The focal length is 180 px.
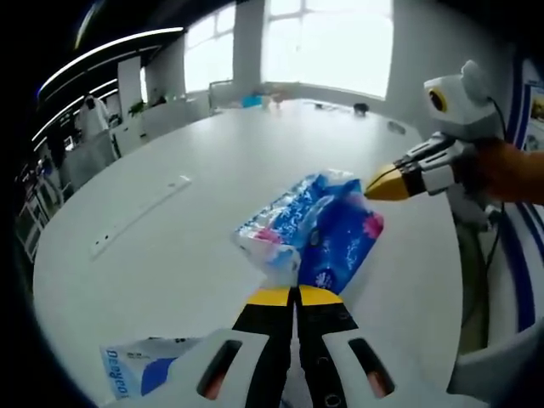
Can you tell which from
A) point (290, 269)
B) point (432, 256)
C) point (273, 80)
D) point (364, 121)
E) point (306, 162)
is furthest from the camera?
point (273, 80)

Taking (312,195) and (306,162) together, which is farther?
(306,162)

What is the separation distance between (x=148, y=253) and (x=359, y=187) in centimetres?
31.1

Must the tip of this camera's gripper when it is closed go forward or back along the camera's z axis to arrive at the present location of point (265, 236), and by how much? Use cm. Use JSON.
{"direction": "forward", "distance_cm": 2.1}

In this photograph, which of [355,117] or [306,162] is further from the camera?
[355,117]

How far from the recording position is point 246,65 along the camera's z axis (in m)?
2.038

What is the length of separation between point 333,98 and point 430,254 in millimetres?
2197

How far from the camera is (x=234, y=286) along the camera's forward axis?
19.6cm

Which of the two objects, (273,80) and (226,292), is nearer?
(226,292)

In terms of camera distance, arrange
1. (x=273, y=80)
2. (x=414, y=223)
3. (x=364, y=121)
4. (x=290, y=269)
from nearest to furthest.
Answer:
(x=290, y=269)
(x=414, y=223)
(x=364, y=121)
(x=273, y=80)

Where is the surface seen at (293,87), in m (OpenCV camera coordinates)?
(0.053, -1.639, 2.007)

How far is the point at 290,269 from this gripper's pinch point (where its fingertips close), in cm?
0.9

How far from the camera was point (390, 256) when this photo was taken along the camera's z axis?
0.233m

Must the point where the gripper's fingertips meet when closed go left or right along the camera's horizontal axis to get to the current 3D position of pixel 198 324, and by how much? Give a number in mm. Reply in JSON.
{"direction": "left", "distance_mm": 99}

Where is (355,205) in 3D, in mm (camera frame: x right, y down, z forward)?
(69, -5, 180)

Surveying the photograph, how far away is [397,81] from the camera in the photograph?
4.299 feet

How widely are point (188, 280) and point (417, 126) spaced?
2.245 meters

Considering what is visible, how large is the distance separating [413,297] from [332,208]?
0.172 metres

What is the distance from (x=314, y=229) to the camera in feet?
0.498

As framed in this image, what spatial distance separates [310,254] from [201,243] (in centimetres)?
17.7

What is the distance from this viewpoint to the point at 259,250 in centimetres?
13.9

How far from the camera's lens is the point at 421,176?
0.132 m

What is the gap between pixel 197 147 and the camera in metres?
0.521

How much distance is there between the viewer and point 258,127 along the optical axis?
67.7 centimetres

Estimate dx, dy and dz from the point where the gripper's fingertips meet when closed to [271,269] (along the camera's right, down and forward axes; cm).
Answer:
(-1.1, -0.5, 0.8)

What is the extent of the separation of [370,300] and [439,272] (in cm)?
14.6

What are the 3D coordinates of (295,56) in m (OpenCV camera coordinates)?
(0.074, -2.006, 1.727)
